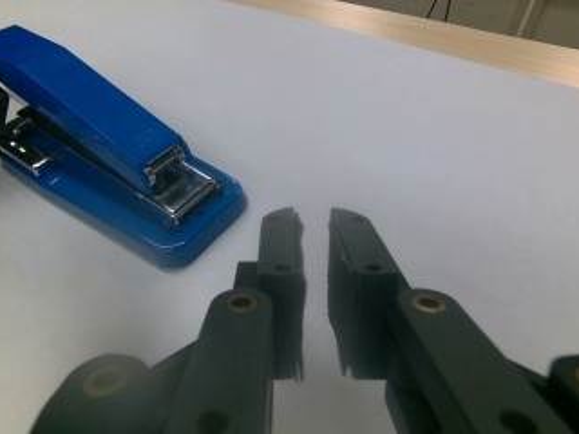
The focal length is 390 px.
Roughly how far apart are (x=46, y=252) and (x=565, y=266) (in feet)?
0.67

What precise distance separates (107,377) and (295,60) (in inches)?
9.55

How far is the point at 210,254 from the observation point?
0.16 meters

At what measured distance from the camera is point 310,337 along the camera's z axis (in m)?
0.13

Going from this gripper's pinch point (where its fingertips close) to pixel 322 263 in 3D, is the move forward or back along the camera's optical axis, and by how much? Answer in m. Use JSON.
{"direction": "forward", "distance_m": 0.041}

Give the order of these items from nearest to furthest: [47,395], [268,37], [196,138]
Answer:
[47,395] < [196,138] < [268,37]

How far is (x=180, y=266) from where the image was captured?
0.15 metres

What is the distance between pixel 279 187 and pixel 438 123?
0.10 m

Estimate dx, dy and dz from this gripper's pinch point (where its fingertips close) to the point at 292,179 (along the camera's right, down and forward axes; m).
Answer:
(-0.004, -0.024, 0.073)

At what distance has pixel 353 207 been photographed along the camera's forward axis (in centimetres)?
17.3

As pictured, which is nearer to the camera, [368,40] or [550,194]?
[550,194]

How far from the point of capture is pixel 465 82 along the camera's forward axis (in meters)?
0.24

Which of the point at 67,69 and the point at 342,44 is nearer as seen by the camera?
the point at 67,69

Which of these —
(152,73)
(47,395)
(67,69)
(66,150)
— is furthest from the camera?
(152,73)

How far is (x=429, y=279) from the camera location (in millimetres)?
147

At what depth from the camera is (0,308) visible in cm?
14.3

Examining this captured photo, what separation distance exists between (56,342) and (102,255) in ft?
0.12

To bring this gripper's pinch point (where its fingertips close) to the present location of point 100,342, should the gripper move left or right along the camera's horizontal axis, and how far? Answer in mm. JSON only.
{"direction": "left", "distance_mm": 71}

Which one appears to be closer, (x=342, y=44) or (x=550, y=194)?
(x=550, y=194)

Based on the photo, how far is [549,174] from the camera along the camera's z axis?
18.2 centimetres

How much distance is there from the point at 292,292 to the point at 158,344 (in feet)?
0.25

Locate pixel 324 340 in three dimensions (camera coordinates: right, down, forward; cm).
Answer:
(1.2, 4.2, 13.2)

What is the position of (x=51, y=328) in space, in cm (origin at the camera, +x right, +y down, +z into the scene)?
(-8.5, 4.0, 13.8)

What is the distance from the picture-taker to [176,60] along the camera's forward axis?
0.27m

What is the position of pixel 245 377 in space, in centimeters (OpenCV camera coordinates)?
(-0.6, 2.3, 5.6)

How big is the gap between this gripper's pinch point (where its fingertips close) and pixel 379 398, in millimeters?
54

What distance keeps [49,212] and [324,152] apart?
0.13 meters
